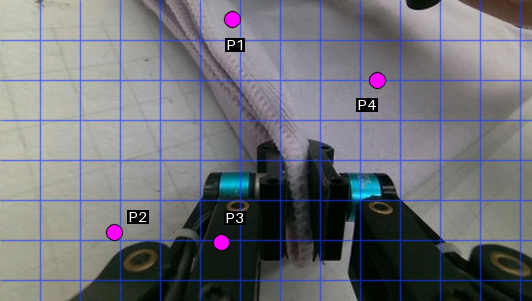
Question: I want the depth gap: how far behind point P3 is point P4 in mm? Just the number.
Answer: 118

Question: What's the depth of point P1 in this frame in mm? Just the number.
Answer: 130

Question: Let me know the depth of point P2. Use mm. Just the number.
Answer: 88

